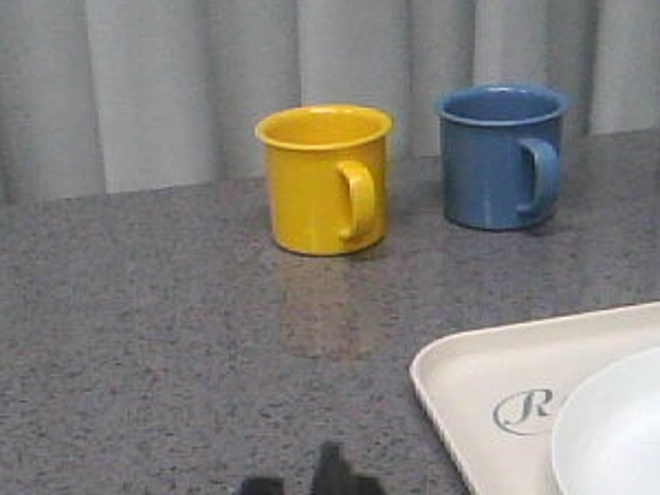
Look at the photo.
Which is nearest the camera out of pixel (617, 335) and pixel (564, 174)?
Pixel (617, 335)

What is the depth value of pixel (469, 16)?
Around 76.1 centimeters

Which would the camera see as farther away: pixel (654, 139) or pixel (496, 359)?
Pixel (654, 139)

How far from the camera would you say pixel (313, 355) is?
Around 51.4 centimeters

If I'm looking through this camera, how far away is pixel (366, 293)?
Around 57.4 centimeters

